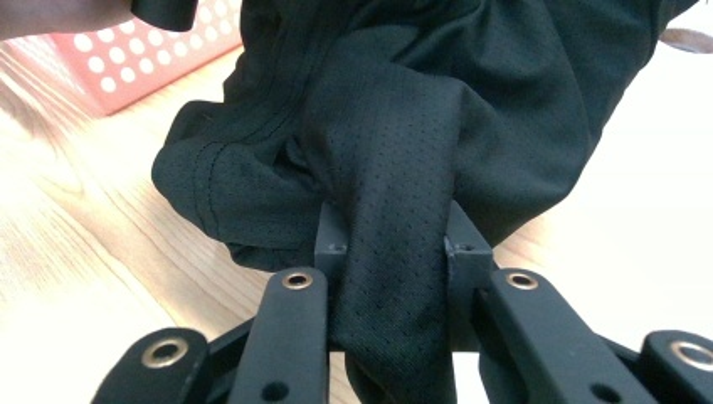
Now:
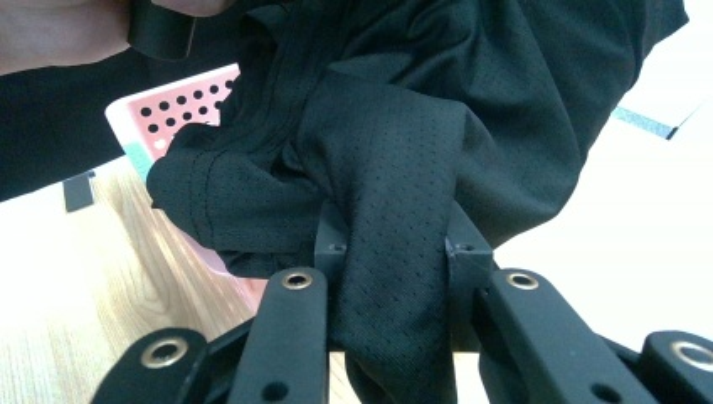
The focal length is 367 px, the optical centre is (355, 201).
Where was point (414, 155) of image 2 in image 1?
moved
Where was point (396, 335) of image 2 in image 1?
moved
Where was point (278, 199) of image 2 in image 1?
moved
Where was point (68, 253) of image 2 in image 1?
out of view
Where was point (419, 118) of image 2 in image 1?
moved
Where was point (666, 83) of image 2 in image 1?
out of view
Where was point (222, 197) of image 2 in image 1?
moved
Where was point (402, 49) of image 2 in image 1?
moved
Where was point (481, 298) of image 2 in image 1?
on the gripper
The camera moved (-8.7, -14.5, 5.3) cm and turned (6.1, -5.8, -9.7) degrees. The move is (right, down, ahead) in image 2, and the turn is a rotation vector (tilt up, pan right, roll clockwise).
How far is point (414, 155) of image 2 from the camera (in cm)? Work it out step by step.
Same point in image 1: it moved, so can't triangulate
Estimated depth: about 8.1 cm
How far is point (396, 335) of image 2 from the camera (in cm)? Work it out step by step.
Same point in image 1: it moved, so can't triangulate
Estimated depth: about 6.7 cm
